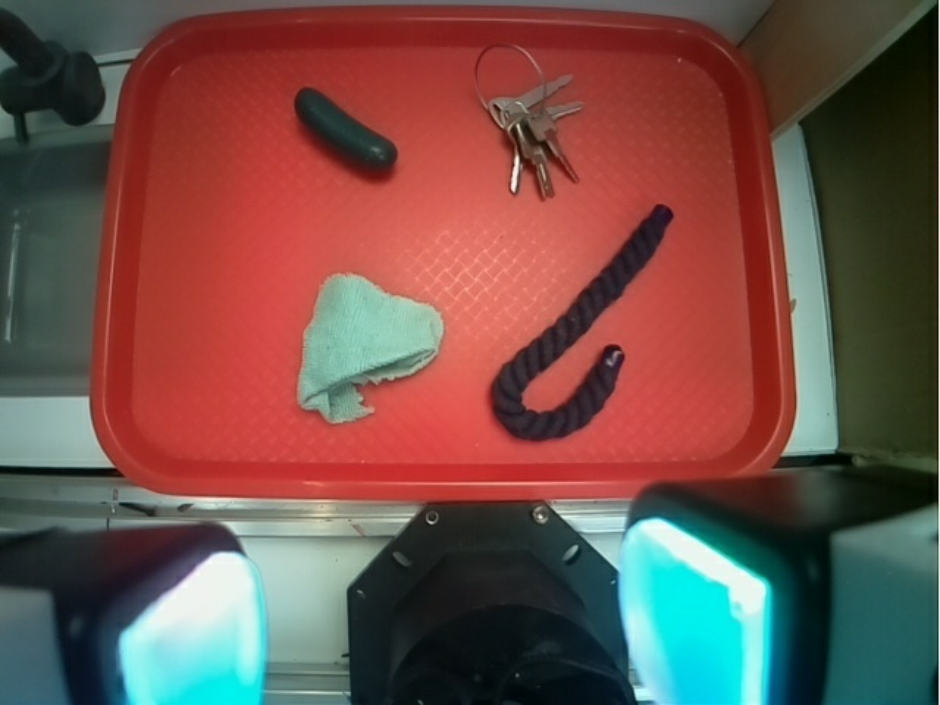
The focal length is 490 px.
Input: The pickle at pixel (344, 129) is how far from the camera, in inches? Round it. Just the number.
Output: 12
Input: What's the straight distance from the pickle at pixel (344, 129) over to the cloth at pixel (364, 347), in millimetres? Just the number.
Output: 136
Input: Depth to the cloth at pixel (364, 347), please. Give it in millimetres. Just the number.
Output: 284
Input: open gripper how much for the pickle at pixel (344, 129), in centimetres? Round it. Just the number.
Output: 2
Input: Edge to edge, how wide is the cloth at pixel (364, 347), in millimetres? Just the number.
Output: 67
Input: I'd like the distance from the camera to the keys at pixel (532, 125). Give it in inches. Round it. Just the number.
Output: 12
